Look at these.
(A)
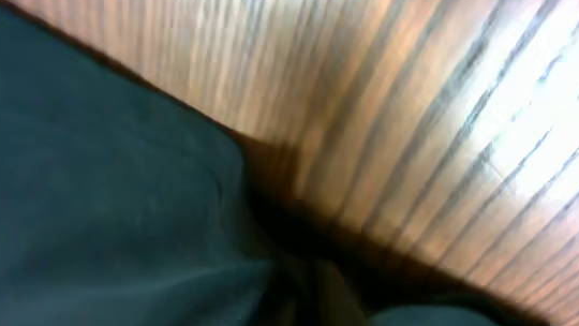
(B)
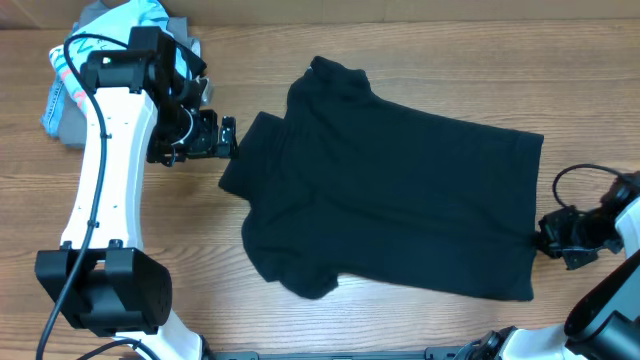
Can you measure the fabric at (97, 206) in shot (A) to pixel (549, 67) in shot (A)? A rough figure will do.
14 cm.
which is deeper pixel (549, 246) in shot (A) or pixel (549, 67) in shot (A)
Pixel (549, 246) in shot (A).
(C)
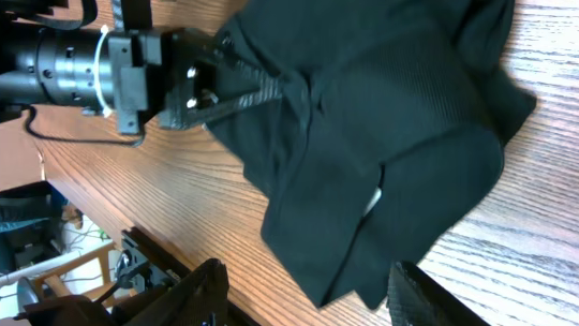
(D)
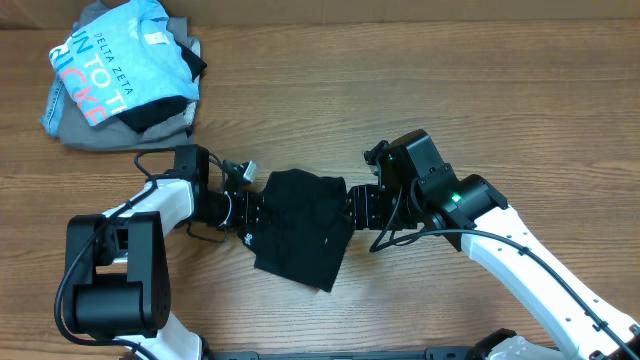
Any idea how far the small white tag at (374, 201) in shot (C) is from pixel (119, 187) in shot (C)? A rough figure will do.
44 cm.
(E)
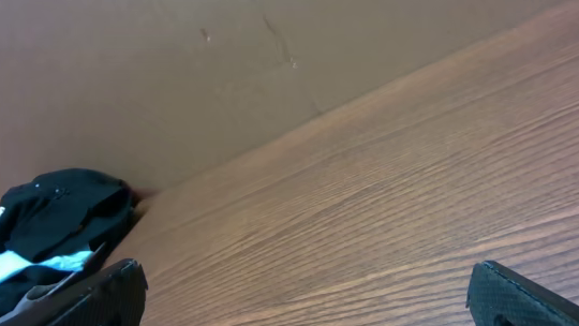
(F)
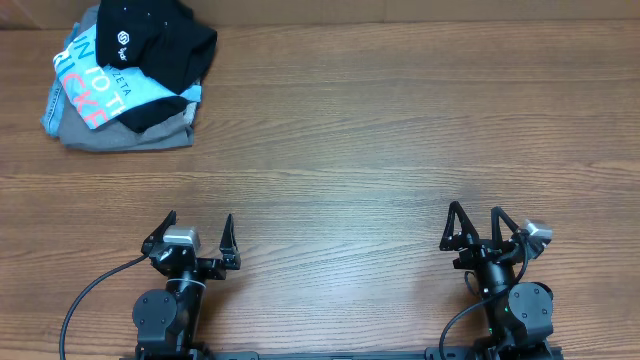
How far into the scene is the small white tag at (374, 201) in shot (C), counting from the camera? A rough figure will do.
23 cm.
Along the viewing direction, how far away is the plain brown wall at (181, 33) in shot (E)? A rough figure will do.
57 cm.
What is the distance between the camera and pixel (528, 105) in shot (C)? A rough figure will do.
18 cm.
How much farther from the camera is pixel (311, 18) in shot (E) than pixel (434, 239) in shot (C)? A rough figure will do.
32 cm.
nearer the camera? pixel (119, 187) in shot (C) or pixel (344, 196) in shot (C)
Pixel (344, 196) in shot (C).
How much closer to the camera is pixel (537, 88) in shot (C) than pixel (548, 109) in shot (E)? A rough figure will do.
17 cm.
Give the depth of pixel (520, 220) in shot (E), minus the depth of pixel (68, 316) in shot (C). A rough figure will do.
-5 cm.
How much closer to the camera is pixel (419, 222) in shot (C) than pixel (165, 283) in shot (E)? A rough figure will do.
26 cm.
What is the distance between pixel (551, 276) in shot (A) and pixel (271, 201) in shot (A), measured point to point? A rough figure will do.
10 cm.
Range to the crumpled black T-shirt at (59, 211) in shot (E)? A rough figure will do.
62 cm.
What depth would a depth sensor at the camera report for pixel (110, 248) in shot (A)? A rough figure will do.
12 cm.
